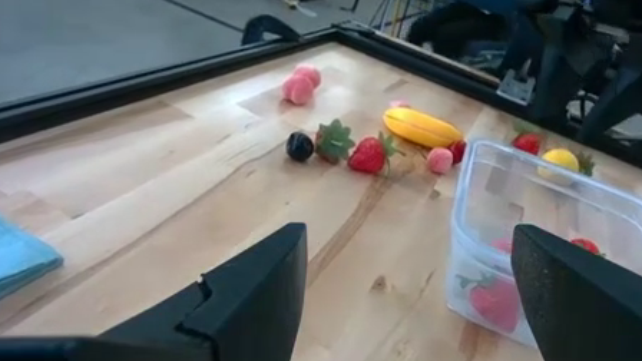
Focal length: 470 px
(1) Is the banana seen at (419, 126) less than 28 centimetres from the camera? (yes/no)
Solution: no
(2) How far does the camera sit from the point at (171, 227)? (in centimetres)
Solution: about 33 centimetres
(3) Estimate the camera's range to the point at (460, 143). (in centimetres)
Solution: about 52 centimetres
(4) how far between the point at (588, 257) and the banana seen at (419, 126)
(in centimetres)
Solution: about 46 centimetres
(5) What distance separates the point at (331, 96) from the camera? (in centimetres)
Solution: about 61 centimetres
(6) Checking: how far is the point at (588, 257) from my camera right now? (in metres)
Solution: about 0.08 metres
